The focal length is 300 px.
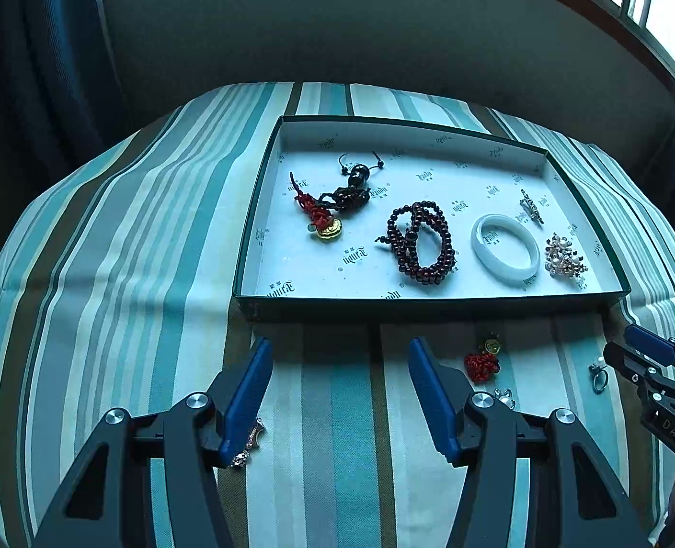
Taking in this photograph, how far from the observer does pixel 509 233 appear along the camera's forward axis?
9.40 inches

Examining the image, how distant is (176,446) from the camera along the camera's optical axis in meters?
0.056

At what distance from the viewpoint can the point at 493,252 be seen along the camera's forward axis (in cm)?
22.5

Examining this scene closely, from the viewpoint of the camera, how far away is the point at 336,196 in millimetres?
229

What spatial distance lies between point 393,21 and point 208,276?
68.0 centimetres

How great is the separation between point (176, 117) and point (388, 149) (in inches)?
14.25

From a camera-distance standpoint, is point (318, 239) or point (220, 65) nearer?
point (318, 239)

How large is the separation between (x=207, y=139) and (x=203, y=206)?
15.5cm

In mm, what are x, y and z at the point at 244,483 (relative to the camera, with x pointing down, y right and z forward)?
(117, -52, 128)

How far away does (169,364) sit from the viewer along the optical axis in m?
0.163

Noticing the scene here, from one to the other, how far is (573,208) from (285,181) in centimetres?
31.5

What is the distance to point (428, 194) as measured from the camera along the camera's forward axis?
10.22 inches

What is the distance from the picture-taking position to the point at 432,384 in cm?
8.6

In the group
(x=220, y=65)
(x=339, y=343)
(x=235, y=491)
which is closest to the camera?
(x=235, y=491)

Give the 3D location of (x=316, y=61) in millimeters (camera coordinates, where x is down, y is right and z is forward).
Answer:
(-510, -51, 575)

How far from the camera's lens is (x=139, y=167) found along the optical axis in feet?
0.959

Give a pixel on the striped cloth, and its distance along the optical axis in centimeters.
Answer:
(116, 258), 20.5 centimeters

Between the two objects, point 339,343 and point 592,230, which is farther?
point 592,230

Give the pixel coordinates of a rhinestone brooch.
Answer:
[248,445]
